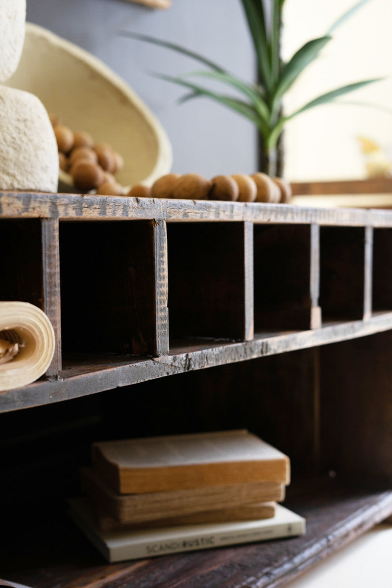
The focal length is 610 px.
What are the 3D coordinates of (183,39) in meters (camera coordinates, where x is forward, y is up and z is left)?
(1.58, 0.66, 0.03)

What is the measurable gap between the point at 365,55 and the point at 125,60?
42.1 inches

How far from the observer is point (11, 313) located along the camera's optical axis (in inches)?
20.0

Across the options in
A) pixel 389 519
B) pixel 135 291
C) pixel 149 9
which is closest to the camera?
pixel 135 291

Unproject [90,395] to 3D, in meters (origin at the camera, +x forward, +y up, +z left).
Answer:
(1.33, -0.22, 0.23)

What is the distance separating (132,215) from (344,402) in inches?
30.4

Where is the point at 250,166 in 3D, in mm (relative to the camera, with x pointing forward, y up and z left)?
(1828, 385, -165)

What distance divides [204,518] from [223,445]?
0.45 ft

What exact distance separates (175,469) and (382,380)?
483mm

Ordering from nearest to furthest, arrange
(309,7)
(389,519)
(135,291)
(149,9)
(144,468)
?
(135,291) < (144,468) < (389,519) < (149,9) < (309,7)

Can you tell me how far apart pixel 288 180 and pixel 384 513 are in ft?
4.00

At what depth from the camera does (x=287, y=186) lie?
3.11 feet

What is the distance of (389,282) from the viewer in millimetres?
1159

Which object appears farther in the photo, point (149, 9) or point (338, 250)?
point (149, 9)

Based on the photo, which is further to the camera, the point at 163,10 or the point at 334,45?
the point at 334,45

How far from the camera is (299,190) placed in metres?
1.79

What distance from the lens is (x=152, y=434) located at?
4.19 feet

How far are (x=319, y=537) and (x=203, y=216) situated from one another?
0.56 metres

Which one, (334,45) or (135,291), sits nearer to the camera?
(135,291)

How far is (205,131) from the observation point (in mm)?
1657

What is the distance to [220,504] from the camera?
95 centimetres

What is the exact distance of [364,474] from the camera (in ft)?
3.95

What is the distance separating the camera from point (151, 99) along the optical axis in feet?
4.92
